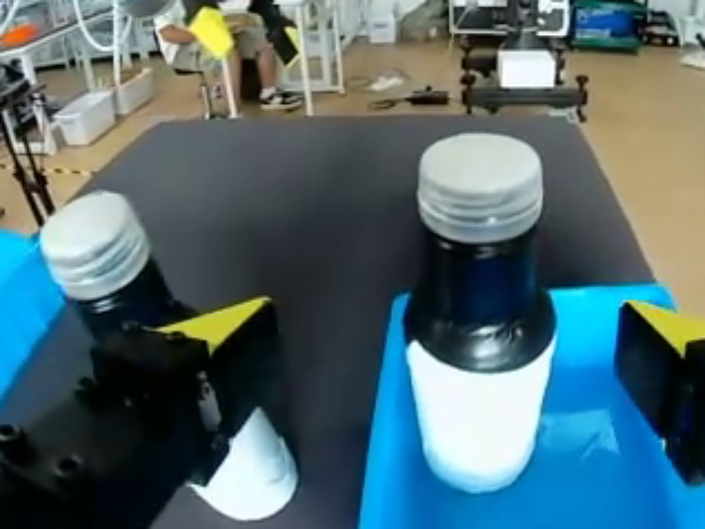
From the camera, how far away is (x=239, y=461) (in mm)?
213

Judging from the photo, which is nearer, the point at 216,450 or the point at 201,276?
the point at 216,450

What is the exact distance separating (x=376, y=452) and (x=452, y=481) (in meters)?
0.068

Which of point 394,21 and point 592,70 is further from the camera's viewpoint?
point 394,21

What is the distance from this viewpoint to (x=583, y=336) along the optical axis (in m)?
0.279

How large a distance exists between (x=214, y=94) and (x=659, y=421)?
117.74 inches

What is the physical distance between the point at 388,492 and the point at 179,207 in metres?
0.427

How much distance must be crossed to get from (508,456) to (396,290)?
197 mm

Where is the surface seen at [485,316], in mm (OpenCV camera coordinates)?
(45, 19, 159)

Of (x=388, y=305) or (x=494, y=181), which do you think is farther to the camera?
(x=388, y=305)

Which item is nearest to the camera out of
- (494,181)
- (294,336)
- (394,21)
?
(494,181)

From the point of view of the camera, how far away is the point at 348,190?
0.523 m

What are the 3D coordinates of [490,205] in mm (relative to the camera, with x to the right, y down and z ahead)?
(40, -17, 132)

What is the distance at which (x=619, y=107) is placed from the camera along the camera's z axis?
2.247 meters

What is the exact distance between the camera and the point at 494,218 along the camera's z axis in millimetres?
135

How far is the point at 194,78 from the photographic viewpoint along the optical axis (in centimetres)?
344.3

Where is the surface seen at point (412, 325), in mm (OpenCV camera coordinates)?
(22, 24, 181)

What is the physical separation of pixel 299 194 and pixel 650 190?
5.622 ft

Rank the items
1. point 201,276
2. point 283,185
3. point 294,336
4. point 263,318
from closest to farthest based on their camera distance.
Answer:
point 263,318 → point 294,336 → point 201,276 → point 283,185

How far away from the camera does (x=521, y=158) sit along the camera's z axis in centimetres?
13.6

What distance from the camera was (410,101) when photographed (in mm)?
2623

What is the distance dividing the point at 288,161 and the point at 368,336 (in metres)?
0.307

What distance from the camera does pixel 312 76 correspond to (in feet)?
9.803
